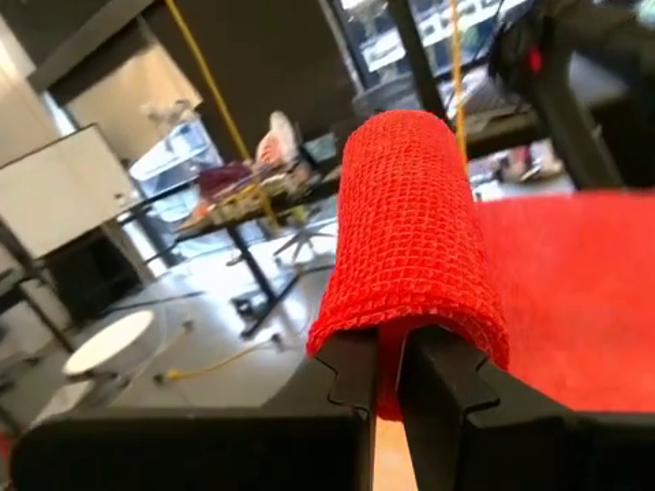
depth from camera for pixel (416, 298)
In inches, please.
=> 3.4 in
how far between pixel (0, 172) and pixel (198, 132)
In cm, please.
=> 163.0 cm
